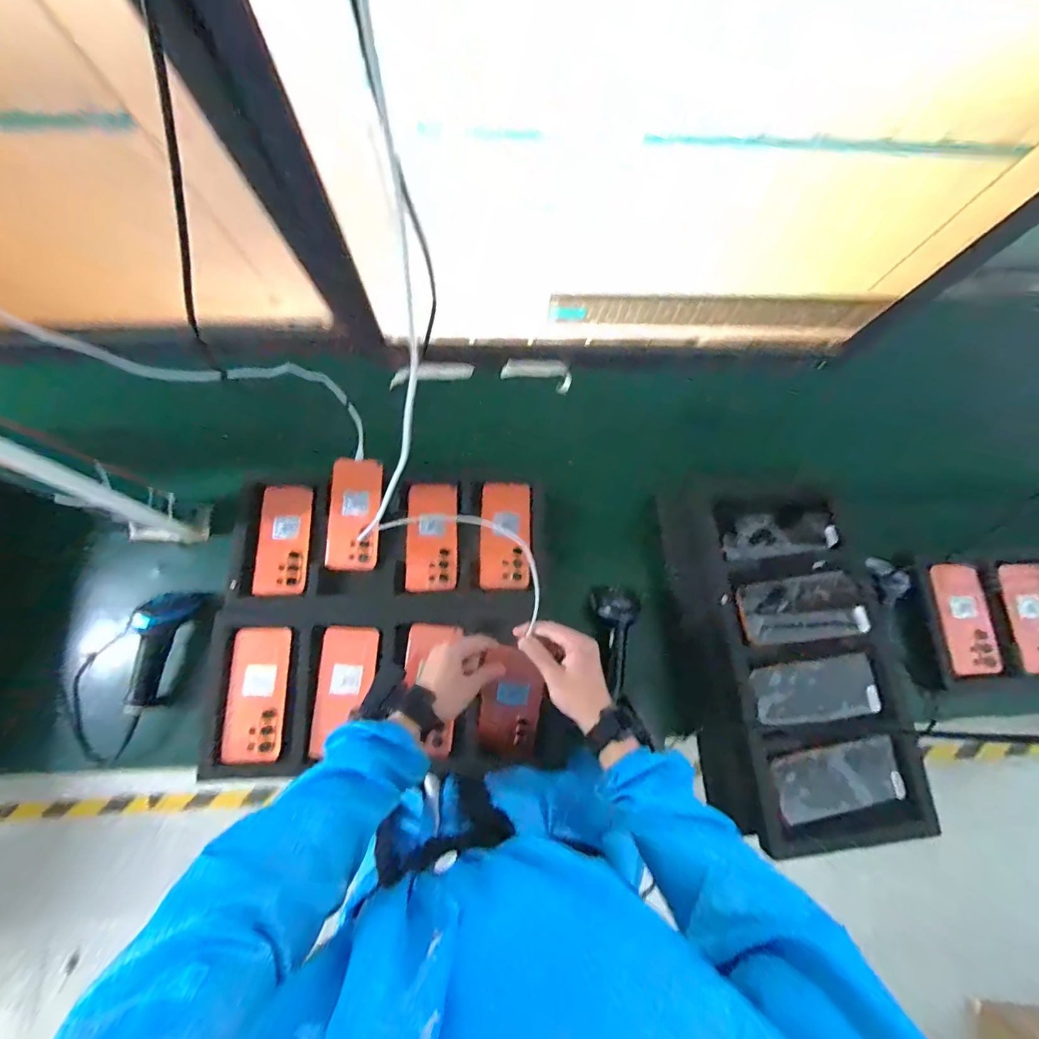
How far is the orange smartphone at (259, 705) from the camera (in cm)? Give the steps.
Opposite edges: (262, 627), (249, 765)
Real size parallel to the image plane ≈ 19.2 cm
Size in pixels = √((262 − 249)² + (765 − 627)²) = 139 px
Focal length ≈ 460 px
Distance = focal length × real size ÷ size in pixels = 460 × 19.2 ÷ 139 = 63.5 cm
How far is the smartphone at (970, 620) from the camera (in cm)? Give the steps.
Opposite edges: (950, 563), (979, 676)
Real size parallel to the image plane ≈ 19.1 cm
Size in pixels = √((979 − 950)² + (676 − 563)²) = 117 px
Distance = focal length × real size ÷ size in pixels = 460 × 19.1 ÷ 117 = 75.1 cm
